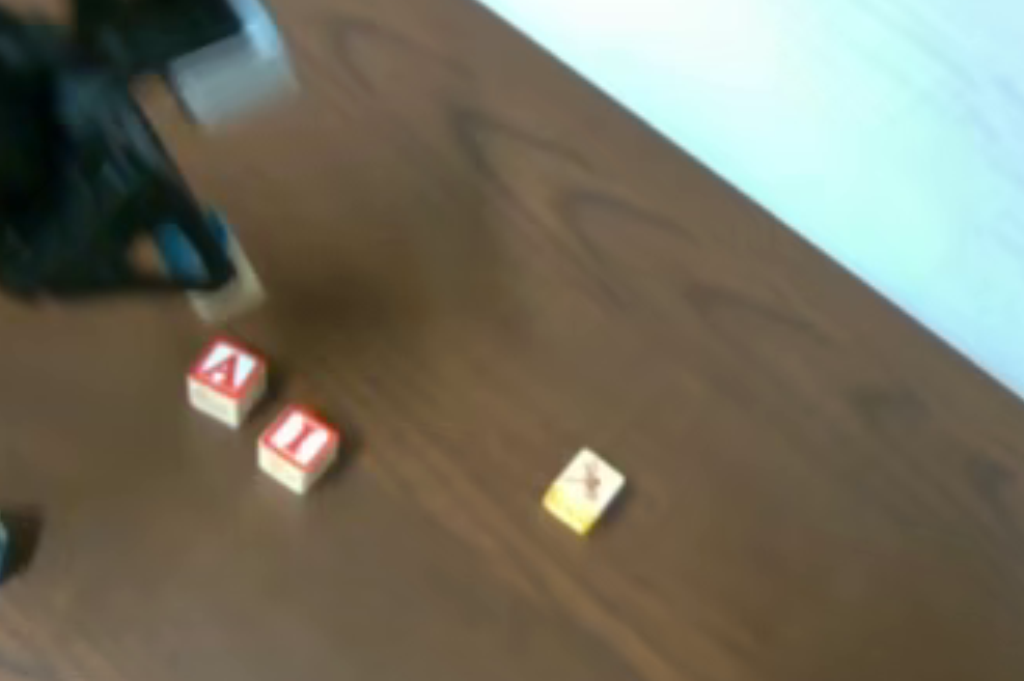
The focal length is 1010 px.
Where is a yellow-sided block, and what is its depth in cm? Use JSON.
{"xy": [580, 499], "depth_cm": 55.4}
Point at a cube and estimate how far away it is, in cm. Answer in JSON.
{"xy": [303, 443], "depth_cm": 52.2}
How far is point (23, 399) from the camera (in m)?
0.522
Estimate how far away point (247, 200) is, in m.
0.611
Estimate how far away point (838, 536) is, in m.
0.626
